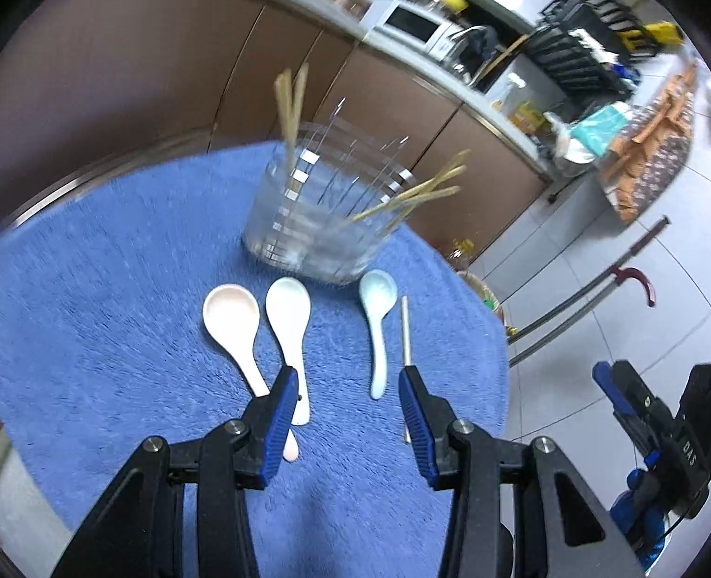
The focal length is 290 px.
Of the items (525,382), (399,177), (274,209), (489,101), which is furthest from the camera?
(489,101)

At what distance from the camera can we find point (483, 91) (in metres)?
1.139

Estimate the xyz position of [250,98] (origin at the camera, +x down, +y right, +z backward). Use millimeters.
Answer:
(-479, -257, -561)

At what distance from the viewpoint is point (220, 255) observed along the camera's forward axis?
268 mm

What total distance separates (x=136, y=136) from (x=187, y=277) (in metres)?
0.342

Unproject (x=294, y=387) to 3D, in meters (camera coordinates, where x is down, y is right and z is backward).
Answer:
(0.040, -0.025, -0.108)

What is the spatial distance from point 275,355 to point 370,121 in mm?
1020

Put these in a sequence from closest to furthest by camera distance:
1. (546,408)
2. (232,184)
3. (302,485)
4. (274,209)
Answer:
(302,485), (274,209), (232,184), (546,408)

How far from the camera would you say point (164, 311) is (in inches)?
7.90

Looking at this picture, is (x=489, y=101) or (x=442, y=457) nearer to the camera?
(x=442, y=457)

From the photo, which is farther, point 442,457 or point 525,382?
point 525,382

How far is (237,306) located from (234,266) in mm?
64

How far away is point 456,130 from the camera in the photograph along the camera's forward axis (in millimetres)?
883

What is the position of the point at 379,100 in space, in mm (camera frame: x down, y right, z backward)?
(-710, 95, -900)

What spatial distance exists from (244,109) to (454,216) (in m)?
0.864

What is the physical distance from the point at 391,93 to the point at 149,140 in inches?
33.44

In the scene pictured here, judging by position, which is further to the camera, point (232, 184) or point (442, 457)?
point (232, 184)

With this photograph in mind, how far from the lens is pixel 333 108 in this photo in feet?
3.167

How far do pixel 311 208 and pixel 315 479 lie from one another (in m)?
0.227

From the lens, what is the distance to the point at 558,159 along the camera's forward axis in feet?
2.349

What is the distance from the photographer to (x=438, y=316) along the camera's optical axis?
40.3cm

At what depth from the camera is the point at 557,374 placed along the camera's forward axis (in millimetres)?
598

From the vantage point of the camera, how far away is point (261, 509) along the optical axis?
0.148 m
